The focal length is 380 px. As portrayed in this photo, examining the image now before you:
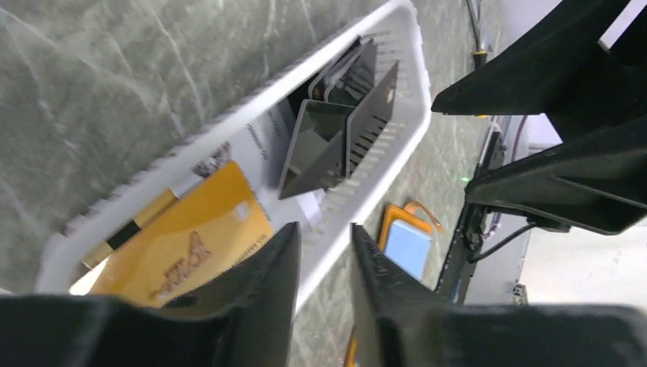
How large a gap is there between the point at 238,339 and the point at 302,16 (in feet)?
0.72

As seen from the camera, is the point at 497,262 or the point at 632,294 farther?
the point at 632,294

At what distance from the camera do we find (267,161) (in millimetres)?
203

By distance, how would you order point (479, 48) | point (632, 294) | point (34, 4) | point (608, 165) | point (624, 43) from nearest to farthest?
point (34, 4) < point (608, 165) < point (624, 43) < point (479, 48) < point (632, 294)

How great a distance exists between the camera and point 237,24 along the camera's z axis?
203mm

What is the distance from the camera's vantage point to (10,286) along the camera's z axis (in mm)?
140

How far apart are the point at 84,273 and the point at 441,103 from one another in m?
0.19

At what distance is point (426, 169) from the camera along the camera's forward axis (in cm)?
41.4

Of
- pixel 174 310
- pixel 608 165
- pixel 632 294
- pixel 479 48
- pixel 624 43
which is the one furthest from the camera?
pixel 632 294

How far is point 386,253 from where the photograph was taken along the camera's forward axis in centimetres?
34.1

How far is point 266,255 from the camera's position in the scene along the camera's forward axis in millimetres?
106

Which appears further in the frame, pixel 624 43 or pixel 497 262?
pixel 497 262

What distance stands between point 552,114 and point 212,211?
20.4 centimetres

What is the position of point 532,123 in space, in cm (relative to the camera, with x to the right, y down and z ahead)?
(45.6, -12.9, 79.9)

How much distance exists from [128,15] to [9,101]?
2.23 inches

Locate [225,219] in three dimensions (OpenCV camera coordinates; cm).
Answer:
(-4.8, 1.8, 18.8)

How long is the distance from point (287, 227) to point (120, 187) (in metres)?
0.08

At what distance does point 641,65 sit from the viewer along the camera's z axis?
0.569 feet

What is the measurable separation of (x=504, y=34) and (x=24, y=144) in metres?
0.66

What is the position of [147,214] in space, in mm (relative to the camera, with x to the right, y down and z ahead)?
(-73, 13, 159)

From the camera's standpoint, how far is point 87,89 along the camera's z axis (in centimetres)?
15.2

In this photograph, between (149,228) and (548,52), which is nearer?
(149,228)

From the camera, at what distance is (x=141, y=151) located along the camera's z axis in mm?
171
